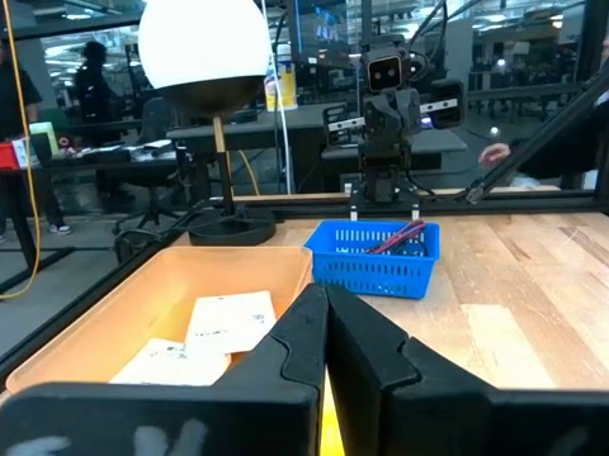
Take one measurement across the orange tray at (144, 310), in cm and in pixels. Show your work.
Actual span ≈ 27.8 cm
Opposite edges: (34, 353), (309, 250)
Apparent span = √((309 - 34)² + (353 - 250)²) = 294 px
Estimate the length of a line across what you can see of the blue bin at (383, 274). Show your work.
Actual span ≈ 13.3 cm
Opposite edges: (313, 256), (435, 261)
Apparent span = √((435 - 313)² + (261 - 256)²) = 122 px
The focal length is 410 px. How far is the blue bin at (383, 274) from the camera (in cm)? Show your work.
Depth = focal length × actual span / apparent span = 410 × 13.3 / 122 = 44.7 cm
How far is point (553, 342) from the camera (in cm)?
37.5
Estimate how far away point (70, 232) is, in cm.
364.5
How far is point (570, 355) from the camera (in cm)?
35.7
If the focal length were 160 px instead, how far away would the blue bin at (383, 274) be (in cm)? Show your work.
Depth = focal length × actual span / apparent span = 160 × 13.3 / 122 = 17.4 cm
